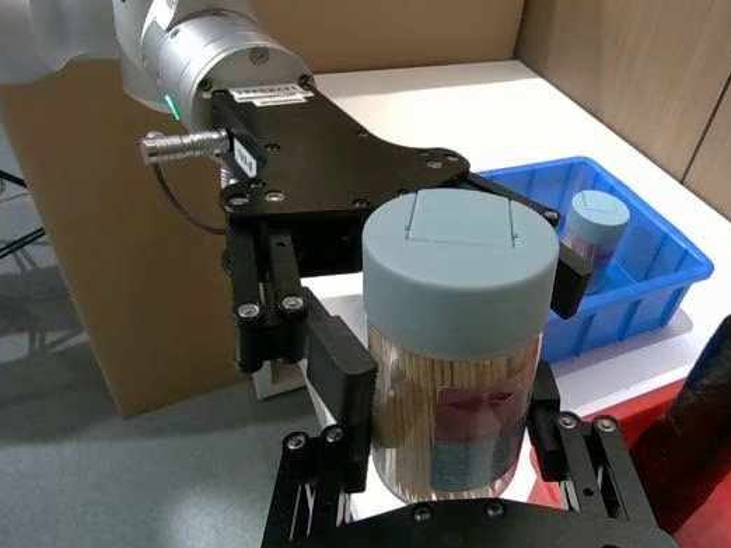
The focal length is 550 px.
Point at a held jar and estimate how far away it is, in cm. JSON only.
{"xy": [458, 355], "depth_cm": 10.6}
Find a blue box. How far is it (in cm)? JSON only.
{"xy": [647, 286], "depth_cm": 41.3}
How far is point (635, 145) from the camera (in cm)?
73.7
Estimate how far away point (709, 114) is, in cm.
62.8
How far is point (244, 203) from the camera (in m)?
0.15
